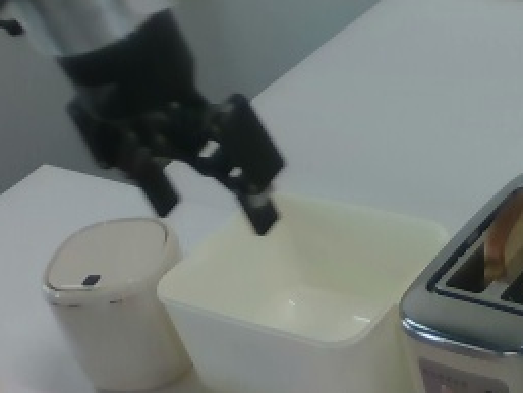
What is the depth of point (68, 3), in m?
0.683
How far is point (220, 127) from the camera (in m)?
0.736
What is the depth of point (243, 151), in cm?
74.8
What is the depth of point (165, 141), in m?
0.766
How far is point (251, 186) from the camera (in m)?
0.764
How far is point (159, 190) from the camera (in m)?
0.855
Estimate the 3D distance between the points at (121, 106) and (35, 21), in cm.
7.2
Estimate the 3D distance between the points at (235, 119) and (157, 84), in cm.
5.0
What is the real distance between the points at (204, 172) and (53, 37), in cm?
12.8
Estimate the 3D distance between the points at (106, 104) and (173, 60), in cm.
4.8
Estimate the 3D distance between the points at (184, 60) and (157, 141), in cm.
5.7
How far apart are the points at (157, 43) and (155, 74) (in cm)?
1.8
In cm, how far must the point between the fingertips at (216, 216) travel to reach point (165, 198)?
4.4
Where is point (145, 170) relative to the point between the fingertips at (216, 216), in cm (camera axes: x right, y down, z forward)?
-4.9, -3.2, 0.2
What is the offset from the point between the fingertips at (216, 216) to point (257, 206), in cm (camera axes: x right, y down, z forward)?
3.2, -0.6, -5.0
